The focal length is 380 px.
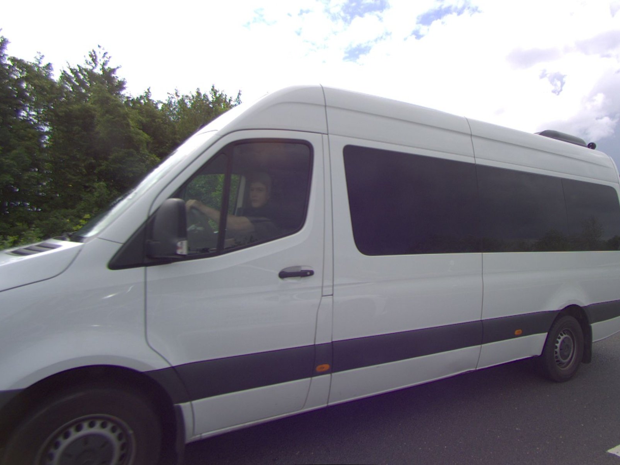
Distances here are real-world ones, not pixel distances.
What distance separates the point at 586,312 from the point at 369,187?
3.05m

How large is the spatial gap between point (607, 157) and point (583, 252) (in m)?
1.36

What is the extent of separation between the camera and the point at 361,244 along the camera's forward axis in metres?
2.53

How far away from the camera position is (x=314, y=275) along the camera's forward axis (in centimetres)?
255

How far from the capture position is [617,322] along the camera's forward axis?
441 cm

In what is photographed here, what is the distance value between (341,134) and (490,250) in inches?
67.4

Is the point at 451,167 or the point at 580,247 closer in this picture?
the point at 451,167

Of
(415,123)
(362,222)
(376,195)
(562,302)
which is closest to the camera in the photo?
(362,222)

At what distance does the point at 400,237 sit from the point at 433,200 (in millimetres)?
394

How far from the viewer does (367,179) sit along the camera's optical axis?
2.74 m

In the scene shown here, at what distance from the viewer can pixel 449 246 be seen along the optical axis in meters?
3.09

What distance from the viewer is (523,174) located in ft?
12.2

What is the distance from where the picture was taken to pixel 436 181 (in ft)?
10.2

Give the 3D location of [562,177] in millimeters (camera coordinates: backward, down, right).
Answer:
(-3977, -576, 2760)

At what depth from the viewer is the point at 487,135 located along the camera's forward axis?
3495 millimetres

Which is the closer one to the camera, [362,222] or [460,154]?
[362,222]

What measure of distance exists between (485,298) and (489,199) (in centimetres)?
86

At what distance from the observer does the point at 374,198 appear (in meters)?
3.12

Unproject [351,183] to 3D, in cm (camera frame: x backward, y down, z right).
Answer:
(-271, -34, 30)

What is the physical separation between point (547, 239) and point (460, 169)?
52.4 inches

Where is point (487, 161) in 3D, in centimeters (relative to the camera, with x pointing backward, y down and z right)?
(-344, -63, 165)

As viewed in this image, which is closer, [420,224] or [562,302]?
[420,224]

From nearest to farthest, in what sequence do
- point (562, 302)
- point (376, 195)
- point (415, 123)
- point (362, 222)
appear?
point (362, 222), point (376, 195), point (415, 123), point (562, 302)
